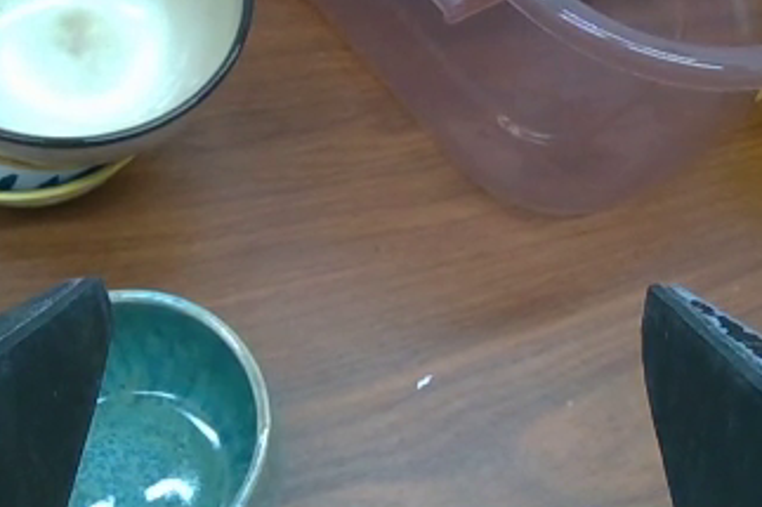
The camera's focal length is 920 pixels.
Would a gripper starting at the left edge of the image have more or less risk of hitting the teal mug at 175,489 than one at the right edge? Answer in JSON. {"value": "more"}
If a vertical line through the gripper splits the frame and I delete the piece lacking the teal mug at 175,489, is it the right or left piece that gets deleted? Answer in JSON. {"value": "right"}
